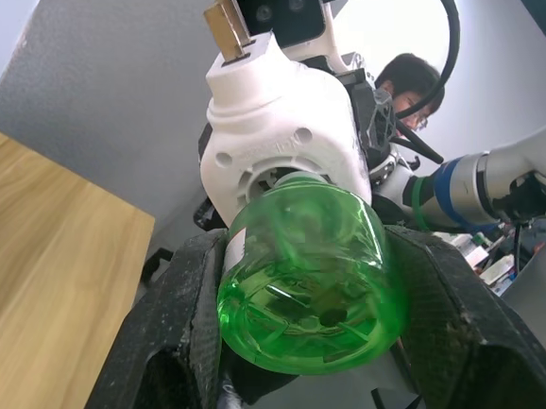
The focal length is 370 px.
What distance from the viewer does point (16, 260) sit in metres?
0.350

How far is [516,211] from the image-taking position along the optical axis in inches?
11.21

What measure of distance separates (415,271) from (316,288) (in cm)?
2.1

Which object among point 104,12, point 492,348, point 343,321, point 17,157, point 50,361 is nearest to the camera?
point 492,348

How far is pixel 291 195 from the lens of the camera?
9.1 cm

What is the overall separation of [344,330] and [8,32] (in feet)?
2.303

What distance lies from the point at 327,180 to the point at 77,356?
30.4cm

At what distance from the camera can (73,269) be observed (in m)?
0.382

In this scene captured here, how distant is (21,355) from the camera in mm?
289

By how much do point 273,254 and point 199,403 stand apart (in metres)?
0.030

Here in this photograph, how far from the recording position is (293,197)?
0.297ft

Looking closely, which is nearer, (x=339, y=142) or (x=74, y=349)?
(x=339, y=142)

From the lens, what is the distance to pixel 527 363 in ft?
0.185

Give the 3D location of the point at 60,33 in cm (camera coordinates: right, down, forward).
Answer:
(-35.8, -28.8, 63.3)

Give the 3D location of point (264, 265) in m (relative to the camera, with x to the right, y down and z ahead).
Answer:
(-0.002, 0.012, 0.075)

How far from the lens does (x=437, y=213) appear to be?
32.9cm

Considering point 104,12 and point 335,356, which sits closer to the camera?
point 335,356

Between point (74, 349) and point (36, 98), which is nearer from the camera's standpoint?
point (74, 349)

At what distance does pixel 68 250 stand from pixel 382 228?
0.395m

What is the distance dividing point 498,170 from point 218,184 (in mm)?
255

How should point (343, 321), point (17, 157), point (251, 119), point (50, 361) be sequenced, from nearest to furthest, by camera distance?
point (343, 321), point (251, 119), point (50, 361), point (17, 157)

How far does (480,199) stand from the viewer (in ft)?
0.978

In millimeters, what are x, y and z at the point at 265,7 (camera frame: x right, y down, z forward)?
(-4, -94, 180)
